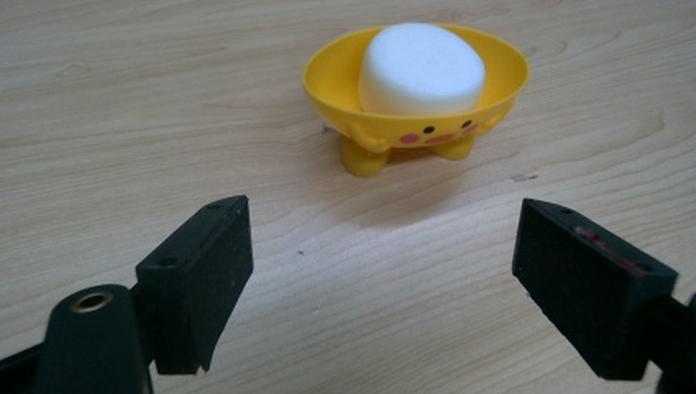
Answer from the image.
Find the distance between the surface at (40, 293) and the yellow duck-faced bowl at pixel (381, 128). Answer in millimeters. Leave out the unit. 177
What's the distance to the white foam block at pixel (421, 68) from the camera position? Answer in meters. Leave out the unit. 0.178
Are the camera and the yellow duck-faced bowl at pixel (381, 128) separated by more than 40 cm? Nope
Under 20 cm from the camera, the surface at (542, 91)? Nope
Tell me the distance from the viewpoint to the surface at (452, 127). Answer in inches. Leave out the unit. 7.0
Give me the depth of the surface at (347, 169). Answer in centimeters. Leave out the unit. 21.5
